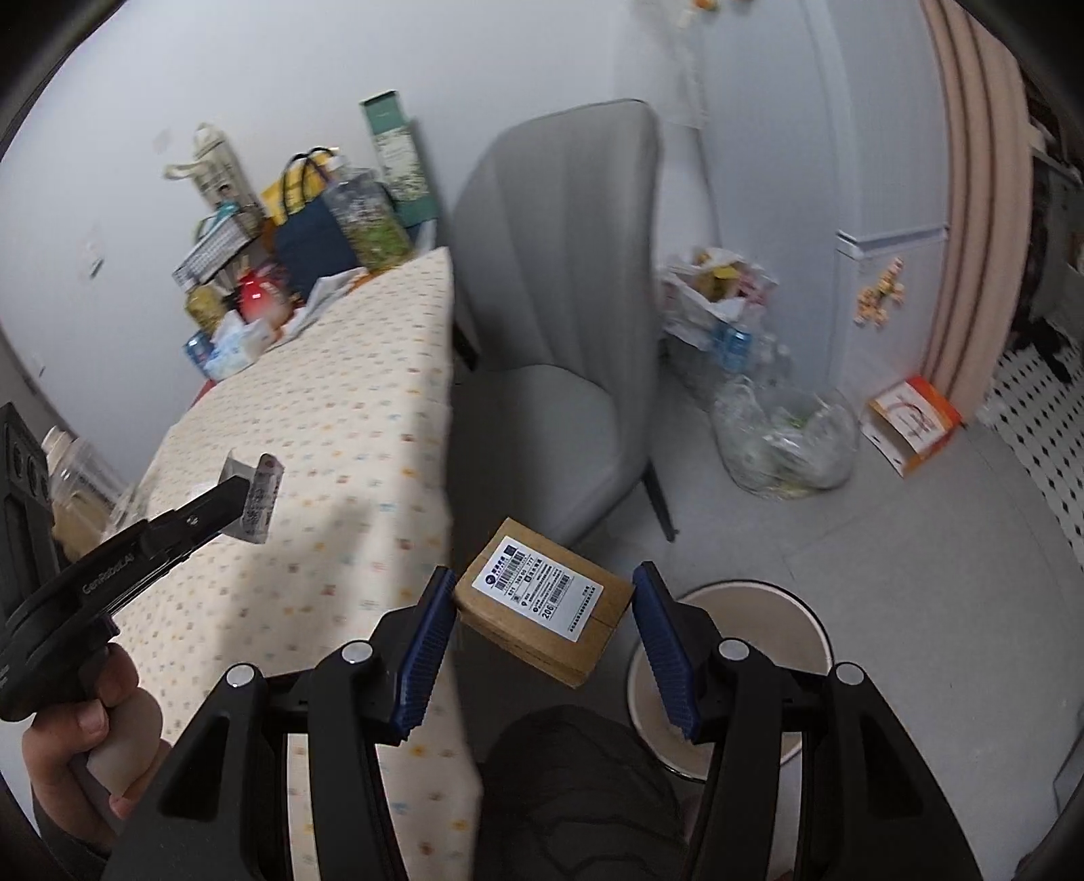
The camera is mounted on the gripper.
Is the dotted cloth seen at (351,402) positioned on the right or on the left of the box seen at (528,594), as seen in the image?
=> Left.
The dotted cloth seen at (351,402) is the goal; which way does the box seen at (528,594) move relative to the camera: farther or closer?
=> Farther.
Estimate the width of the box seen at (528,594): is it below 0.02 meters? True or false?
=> False.
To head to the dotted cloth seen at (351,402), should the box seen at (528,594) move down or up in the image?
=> Up.
